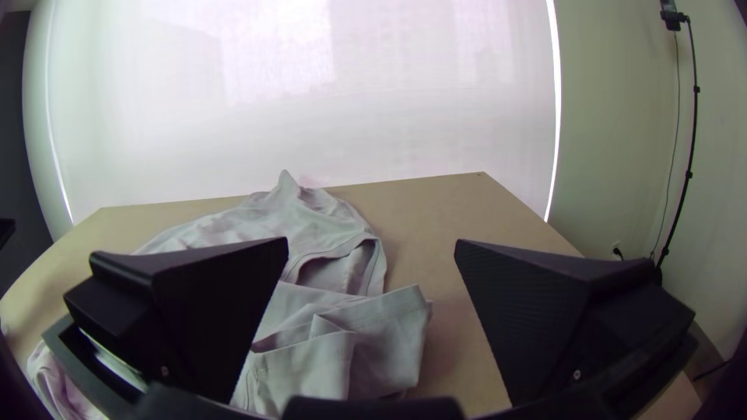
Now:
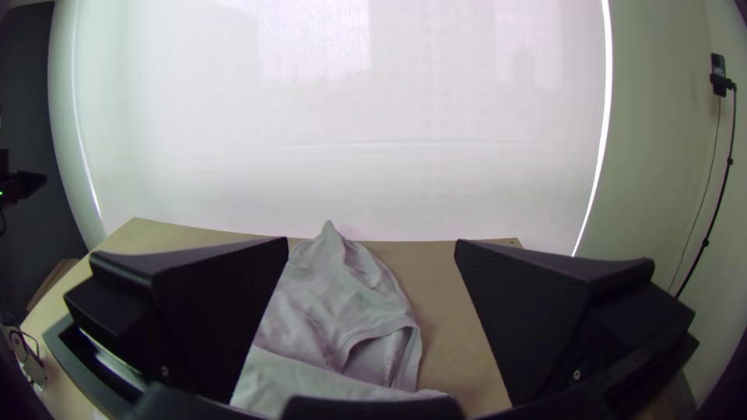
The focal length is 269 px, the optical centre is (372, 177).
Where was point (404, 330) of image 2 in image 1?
[364, 246]
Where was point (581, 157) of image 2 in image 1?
[537, 88]
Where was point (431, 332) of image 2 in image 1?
[397, 249]
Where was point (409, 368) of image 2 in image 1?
[374, 281]
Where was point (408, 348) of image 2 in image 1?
[372, 263]
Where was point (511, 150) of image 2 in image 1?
[461, 81]
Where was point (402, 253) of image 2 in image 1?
[362, 190]
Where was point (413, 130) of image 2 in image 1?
[360, 67]
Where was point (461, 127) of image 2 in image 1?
[406, 62]
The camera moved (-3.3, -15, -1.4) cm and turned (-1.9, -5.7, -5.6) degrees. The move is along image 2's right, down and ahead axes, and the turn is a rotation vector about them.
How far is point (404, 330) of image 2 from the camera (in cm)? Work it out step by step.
Same point in image 1: (364, 246)
Lens distortion: too large to triangulate
Depth ~ 34.9 cm
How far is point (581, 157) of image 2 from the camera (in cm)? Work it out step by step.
Same point in image 1: (537, 88)
Lens distortion: too large to triangulate
Depth ~ 52.5 cm
